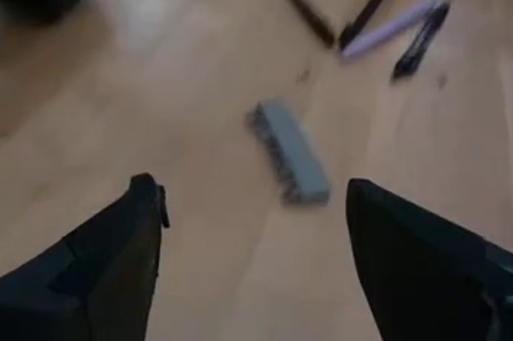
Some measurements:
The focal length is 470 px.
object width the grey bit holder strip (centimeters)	2.3
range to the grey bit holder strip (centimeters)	27.4
